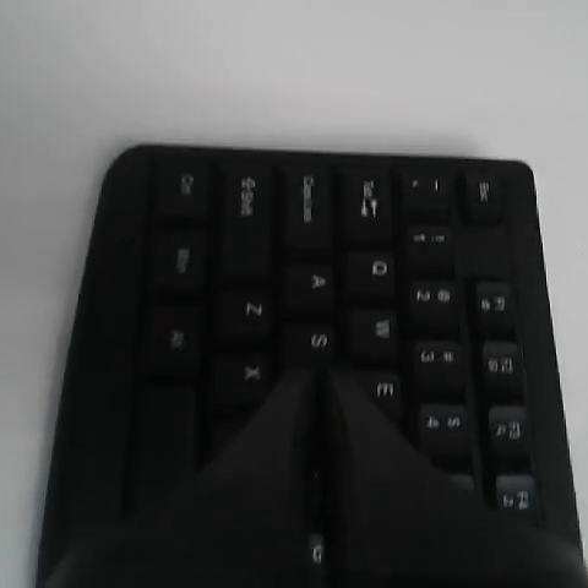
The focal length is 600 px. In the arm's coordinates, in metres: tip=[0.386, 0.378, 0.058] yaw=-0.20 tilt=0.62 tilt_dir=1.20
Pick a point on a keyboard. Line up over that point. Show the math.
Keyboard: pixel (241, 266)
Spot straight below the gripper: (284, 434)
Offset right in the picture ≈ -0.016 m
Offset up in the picture ≈ 0.048 m
Picture right, in the arm's axes = (cos(yaw), sin(yaw)) = (cos(-0.20), sin(-0.20)) = (0.980, -0.199)
Picture up, in the arm's axes = (-sin(yaw), cos(yaw)) = (0.199, 0.980)
Move = offset right · picture right + offset up · picture up = -0.016 · (0.980, -0.199) + 0.048 · (0.199, 0.980) = (-0.006, 0.050) m
Target = tip + move = (0.386, 0.378) + (-0.006, 0.050) = (0.380, 0.428) m
Distance to move = √((-0.006)² + 0.050²) = 0.050 m
Lined up to begin with (within 0.02 m)? 0.050 ≥ 0.02, so no
